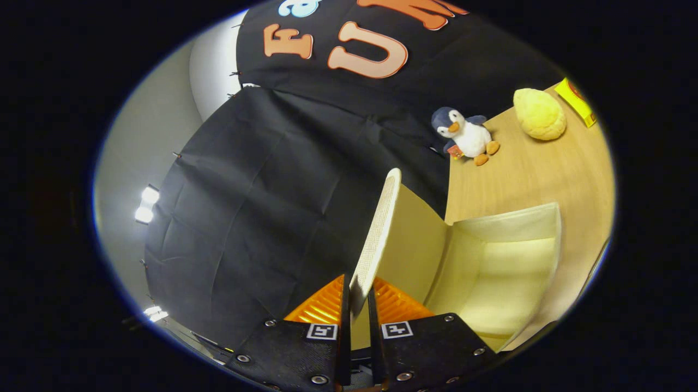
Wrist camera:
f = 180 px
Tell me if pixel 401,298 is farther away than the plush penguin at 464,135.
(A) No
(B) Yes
A
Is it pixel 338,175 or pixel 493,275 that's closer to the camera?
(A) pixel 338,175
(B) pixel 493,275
B
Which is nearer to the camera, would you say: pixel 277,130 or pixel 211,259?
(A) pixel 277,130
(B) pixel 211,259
B
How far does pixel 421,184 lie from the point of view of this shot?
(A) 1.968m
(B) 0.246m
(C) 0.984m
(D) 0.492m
C
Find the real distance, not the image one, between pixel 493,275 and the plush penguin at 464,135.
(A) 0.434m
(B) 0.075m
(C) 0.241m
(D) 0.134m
A
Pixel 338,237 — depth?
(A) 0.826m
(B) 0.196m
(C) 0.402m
A
